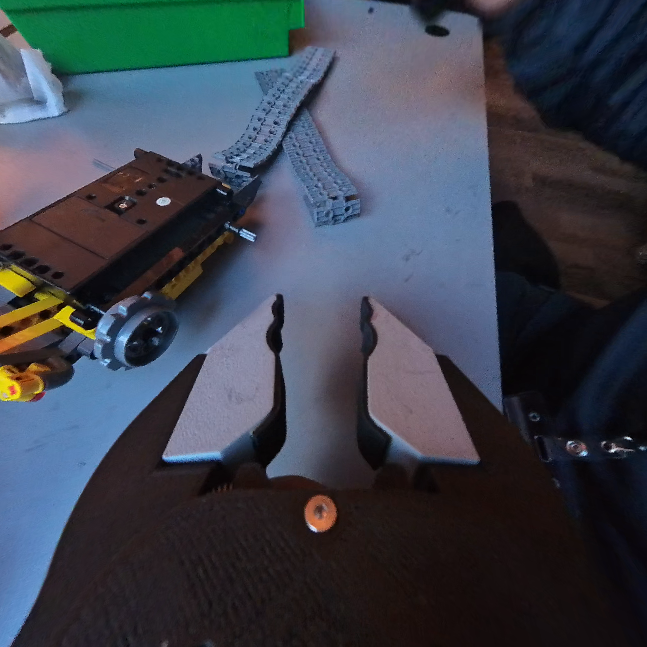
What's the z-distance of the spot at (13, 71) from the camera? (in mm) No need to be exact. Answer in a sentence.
It's roughly 259 mm from the lens.
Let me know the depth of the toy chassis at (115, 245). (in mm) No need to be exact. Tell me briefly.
Around 136 mm.
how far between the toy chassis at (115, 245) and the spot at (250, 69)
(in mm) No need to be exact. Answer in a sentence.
I get 322 mm.
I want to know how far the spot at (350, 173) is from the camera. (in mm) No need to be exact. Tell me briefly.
Depth: 250 mm.
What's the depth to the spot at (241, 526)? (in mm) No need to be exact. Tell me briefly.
48 mm.
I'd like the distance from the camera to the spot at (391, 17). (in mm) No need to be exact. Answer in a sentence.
It's roughly 397 mm from the lens.
